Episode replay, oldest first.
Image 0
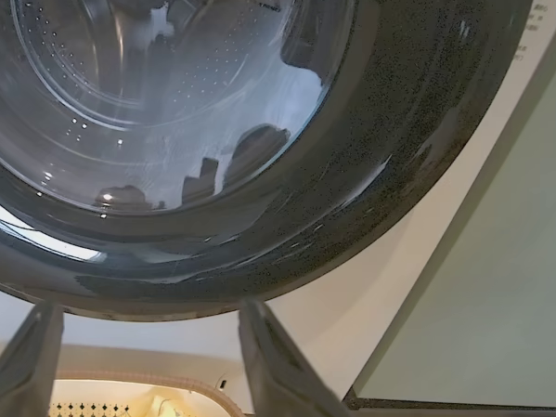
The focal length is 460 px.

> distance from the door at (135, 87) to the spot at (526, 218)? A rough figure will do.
36 cm
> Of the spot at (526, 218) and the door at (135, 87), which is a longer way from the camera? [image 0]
the spot at (526, 218)
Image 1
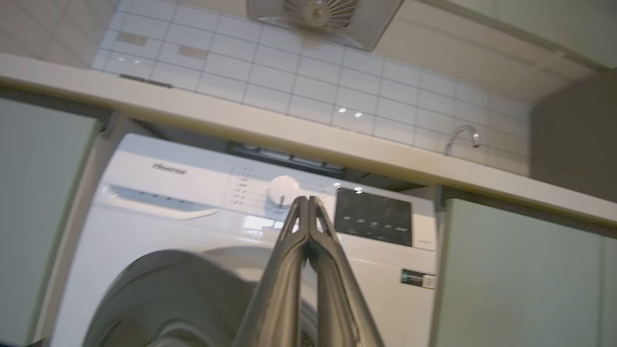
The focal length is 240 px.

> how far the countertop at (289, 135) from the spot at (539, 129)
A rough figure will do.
111 cm
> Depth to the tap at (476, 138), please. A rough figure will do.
90 cm
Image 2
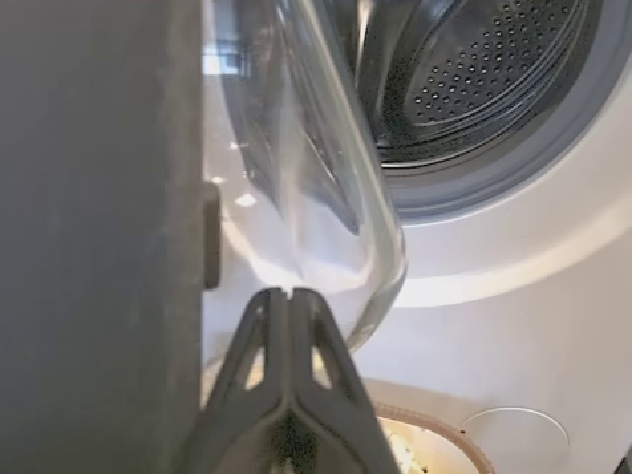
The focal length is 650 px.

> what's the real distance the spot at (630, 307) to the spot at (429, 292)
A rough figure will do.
16 cm
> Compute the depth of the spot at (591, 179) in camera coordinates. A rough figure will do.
51 cm
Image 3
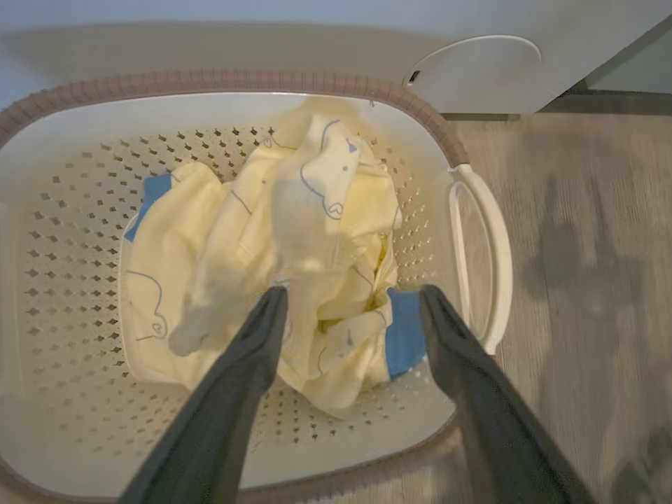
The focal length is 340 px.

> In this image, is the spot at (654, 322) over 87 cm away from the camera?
no
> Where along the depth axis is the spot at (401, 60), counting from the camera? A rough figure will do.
26 cm
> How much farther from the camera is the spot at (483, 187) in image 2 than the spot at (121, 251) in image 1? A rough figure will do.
18 cm
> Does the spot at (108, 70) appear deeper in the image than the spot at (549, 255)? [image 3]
no
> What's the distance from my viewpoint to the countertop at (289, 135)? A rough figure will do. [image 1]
38 cm
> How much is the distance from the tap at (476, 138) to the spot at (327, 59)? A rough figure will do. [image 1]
65 cm
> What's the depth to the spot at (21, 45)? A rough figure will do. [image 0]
31 cm
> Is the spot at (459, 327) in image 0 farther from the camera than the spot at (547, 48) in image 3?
yes
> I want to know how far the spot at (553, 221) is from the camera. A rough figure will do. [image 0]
47 cm
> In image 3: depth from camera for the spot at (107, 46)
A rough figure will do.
22 cm
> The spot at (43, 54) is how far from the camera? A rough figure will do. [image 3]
23 cm
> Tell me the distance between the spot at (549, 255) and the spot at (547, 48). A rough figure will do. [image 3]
23 cm
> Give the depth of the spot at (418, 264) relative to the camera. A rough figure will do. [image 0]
47 cm
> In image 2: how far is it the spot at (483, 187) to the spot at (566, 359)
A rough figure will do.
18 cm
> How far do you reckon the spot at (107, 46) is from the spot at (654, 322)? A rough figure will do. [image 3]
63 cm
